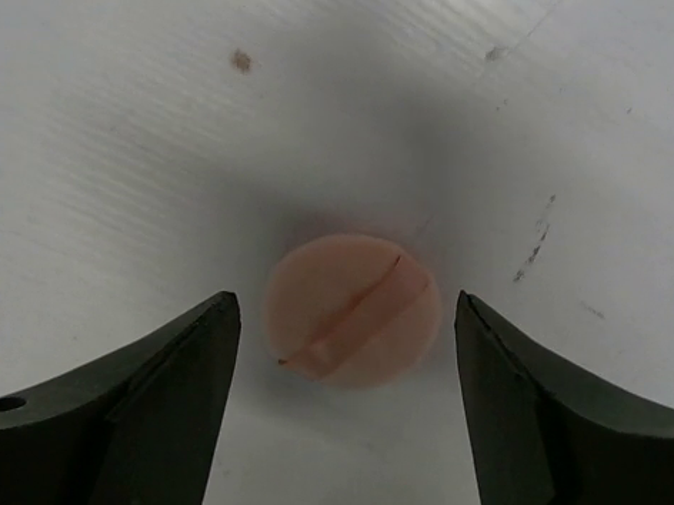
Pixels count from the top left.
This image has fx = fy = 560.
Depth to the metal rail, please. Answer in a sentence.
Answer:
I can't spot any metal rail.
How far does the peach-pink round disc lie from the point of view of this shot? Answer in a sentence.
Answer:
The picture puts the peach-pink round disc at a depth of 18.2 cm.
